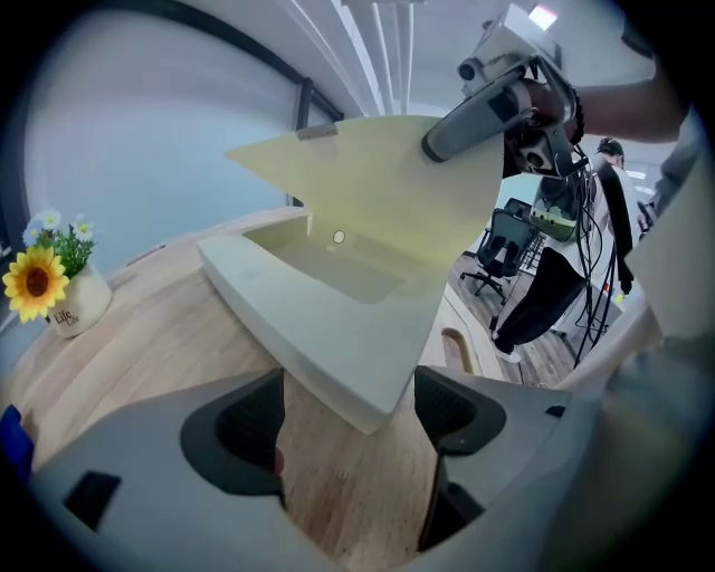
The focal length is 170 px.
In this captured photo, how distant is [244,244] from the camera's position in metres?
0.182

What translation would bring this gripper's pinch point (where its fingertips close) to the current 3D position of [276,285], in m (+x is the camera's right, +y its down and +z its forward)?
(-0.073, -0.055, 0.025)

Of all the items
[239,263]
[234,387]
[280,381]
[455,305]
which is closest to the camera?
[234,387]

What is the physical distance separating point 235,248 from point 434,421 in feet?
0.762

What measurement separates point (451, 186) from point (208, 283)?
333 millimetres

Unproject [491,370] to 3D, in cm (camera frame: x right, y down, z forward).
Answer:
(15.7, 9.5, 14.8)

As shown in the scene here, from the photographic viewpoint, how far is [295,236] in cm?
25.9

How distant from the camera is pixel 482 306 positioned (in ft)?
4.730

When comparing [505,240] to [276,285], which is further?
[505,240]

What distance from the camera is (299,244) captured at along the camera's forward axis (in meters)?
0.263

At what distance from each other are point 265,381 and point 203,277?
0.878ft

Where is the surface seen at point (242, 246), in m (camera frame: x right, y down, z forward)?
(-0.132, -0.049, 0.177)

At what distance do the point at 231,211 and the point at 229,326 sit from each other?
102.5 centimetres

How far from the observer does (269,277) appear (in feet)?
0.452

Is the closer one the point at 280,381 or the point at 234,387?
the point at 234,387

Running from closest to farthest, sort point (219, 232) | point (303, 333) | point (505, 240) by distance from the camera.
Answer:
1. point (303, 333)
2. point (219, 232)
3. point (505, 240)

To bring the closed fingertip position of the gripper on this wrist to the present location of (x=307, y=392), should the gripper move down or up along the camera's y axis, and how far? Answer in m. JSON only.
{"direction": "down", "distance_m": 0.035}

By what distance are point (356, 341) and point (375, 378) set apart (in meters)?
0.025

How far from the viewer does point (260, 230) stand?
0.246m

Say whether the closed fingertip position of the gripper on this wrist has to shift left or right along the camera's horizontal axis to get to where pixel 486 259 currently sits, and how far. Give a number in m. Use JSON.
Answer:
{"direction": "right", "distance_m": 1.395}

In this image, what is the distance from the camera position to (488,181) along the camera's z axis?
10.5cm

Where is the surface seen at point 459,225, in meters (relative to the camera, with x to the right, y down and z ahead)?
(0.113, -0.066, 0.154)

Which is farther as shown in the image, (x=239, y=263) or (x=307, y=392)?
(x=239, y=263)

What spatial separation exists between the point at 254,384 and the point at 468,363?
0.204 meters

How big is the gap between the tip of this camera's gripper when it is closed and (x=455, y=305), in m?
0.208

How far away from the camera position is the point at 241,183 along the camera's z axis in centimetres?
82.7

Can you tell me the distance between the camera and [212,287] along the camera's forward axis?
20.8cm
